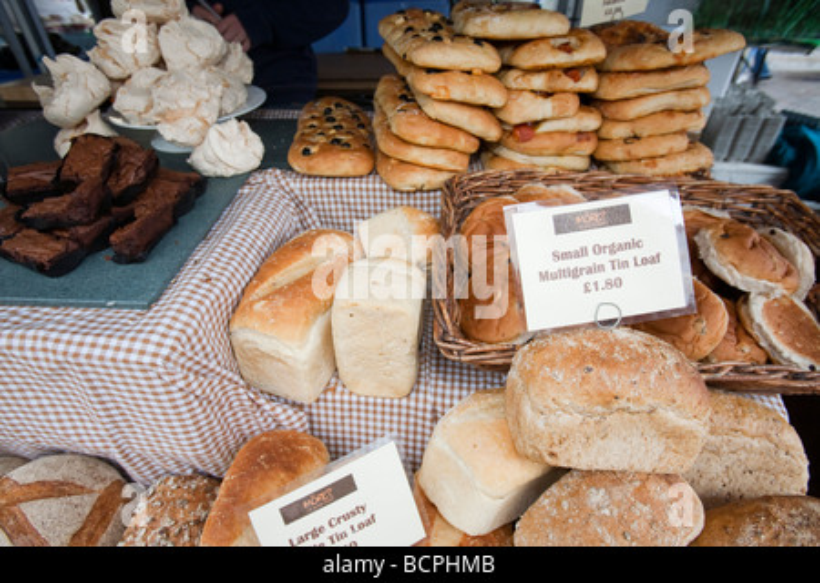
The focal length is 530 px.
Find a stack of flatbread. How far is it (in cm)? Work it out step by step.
Location: (432, 101)
Opposite edges: (423, 188), (440, 13)
Apparent span = sqrt((440 - 423)**2 + (188 - 13)**2) = 176 px
Actual span ~ 22.3 cm
Distance from the camera = focal length * actual span / apparent span = 530 * 22.3 / 176 = 67.2 cm
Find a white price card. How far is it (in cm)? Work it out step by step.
Location: (602, 261)
Opposite edges: (514, 263), (687, 259)
Apparent span = sqrt((687 - 514)**2 + (263 - 259)**2) = 173 px
Actual span ~ 14.8 cm
Distance from the camera = focal length * actual span / apparent span = 530 * 14.8 / 173 = 45.3 cm
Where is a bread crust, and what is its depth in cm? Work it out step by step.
Location: (607, 401)
Opposite edges: (507, 387), (707, 416)
Apparent span = sqrt((707 - 507)**2 + (416 - 387)**2) = 202 px
Actual span ~ 15.5 cm
Distance from the camera = focal length * actual span / apparent span = 530 * 15.5 / 202 = 40.7 cm
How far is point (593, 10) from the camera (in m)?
0.70
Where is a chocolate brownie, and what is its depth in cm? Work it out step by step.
Location: (70, 206)
Opposite edges: (22, 221), (110, 194)
Apparent span = sqrt((110 - 22)**2 + (221 - 194)**2) = 92 px
Actual span ~ 9.0 cm
Distance from the camera = focal length * actual span / apparent span = 530 * 9.0 / 92 = 51.8 cm
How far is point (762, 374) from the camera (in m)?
0.46
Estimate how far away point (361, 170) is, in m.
0.70
